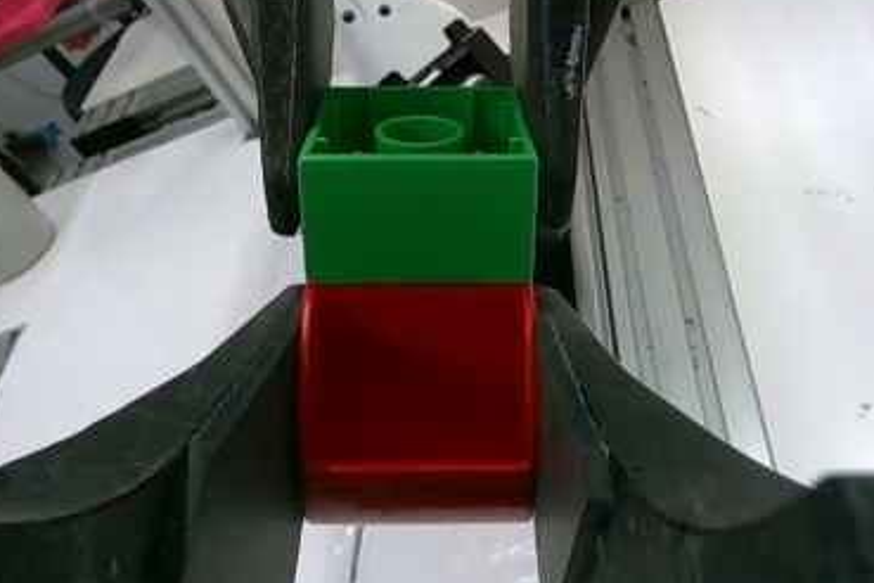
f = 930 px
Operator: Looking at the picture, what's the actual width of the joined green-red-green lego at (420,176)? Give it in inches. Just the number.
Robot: 1.2
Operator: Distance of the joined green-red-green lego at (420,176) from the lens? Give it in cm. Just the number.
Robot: 12.3
